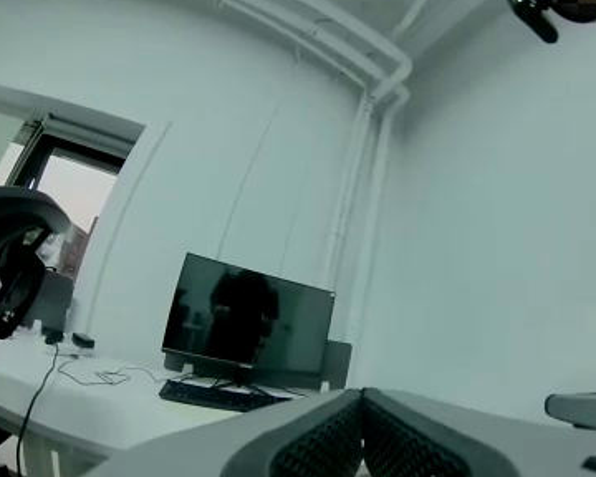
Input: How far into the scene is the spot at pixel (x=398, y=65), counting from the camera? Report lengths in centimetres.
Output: 147.8
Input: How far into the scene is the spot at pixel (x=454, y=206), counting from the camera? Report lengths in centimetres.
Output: 113.9
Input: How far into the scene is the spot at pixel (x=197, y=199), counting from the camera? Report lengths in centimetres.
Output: 121.0
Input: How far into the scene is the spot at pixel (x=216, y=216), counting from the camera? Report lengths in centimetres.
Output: 122.0
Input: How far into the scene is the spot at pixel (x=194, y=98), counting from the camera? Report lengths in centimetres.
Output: 132.3
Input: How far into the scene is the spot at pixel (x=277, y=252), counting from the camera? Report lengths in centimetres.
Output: 127.8
